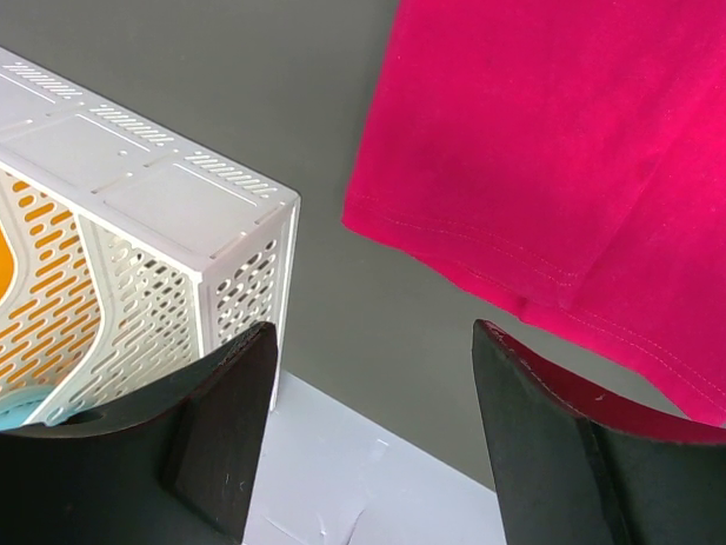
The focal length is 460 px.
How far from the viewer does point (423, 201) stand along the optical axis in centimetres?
23.0

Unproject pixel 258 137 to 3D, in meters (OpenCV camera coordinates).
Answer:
(-0.062, -0.080, 0.272)

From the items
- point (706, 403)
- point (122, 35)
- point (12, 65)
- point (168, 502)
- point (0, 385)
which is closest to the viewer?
point (168, 502)

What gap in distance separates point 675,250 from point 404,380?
0.655 feet

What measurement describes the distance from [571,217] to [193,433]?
0.585ft

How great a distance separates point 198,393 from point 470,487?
16.31 inches

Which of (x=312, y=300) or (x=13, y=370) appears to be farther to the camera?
(x=13, y=370)

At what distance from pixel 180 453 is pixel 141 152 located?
24.9 cm

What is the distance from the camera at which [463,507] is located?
16.65 inches

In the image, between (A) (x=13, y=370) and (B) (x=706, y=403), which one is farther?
(A) (x=13, y=370)

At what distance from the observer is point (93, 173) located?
25.7 cm

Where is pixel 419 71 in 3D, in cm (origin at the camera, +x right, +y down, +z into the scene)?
(2.4, -8.6, 19.5)

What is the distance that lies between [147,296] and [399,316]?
18.2cm

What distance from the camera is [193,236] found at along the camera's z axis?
238mm

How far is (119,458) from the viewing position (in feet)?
0.199

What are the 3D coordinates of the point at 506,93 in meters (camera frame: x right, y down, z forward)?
(0.058, -0.073, 0.185)

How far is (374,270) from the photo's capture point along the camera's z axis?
0.289 meters

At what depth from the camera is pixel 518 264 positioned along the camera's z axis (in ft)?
0.741

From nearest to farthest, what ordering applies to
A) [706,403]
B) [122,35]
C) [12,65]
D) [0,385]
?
[706,403]
[122,35]
[12,65]
[0,385]

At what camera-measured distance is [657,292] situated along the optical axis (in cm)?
20.6

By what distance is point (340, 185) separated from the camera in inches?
10.38

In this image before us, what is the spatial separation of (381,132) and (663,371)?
0.181 metres

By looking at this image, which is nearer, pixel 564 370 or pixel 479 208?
pixel 564 370
